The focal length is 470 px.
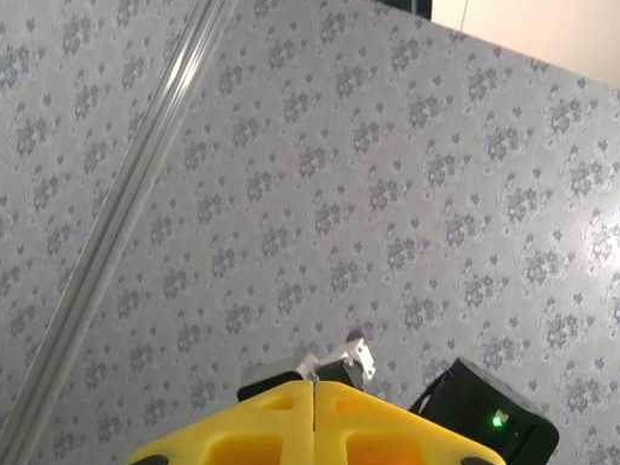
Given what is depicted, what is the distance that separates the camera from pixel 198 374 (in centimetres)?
72.0

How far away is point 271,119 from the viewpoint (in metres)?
0.712

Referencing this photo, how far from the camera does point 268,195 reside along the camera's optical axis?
70.9cm

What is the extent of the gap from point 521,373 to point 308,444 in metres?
0.646

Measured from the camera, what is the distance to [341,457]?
0.065 metres

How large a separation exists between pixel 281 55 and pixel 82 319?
1.709ft

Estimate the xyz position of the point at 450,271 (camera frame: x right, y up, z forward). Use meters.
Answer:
(0.193, -0.054, 0.650)

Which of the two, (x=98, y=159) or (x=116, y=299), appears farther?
(x=116, y=299)

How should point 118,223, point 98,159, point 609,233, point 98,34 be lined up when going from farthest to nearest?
point 118,223 > point 98,159 > point 609,233 > point 98,34

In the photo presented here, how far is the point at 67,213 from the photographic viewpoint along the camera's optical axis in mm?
663

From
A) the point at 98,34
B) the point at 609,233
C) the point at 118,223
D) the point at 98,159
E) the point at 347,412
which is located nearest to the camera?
the point at 347,412

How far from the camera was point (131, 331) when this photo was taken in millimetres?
746

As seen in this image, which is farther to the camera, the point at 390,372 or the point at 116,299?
the point at 116,299

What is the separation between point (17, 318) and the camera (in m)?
0.661

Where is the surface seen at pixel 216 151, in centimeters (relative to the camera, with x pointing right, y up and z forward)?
(-14.5, 12.5, 72.8)

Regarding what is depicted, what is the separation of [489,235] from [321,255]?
0.768ft

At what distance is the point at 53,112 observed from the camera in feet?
1.841

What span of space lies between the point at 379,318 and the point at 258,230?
219 mm

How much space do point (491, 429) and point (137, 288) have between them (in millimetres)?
610

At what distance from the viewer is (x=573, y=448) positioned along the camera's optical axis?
610 millimetres

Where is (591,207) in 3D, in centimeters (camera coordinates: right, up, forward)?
(36.9, 3.2, 61.4)

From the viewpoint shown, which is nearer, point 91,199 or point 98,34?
point 98,34

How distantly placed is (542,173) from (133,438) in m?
0.724
